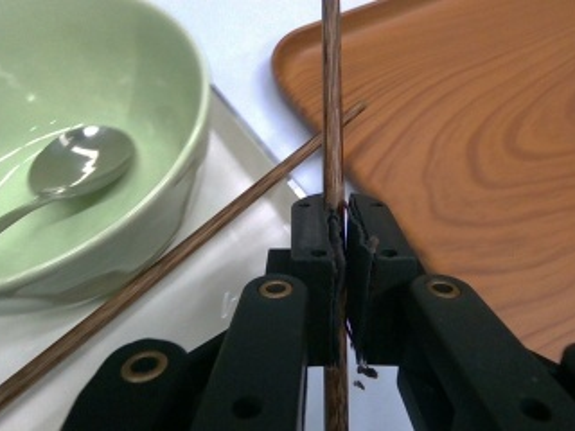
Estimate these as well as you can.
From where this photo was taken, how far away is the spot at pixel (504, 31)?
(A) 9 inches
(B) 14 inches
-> A
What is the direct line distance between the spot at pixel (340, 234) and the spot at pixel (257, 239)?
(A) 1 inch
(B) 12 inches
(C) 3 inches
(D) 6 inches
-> C
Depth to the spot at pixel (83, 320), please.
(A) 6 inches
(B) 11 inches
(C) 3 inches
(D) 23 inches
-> A
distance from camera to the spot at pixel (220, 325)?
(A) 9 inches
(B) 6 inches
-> B
